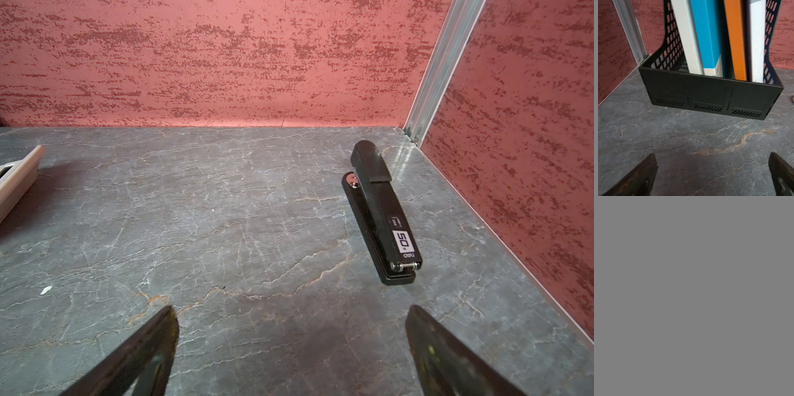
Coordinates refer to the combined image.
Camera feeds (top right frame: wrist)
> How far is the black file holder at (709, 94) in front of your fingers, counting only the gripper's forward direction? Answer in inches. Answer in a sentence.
For the fingertips to be even with the black file holder at (709, 94), the arm must advance 5 in.
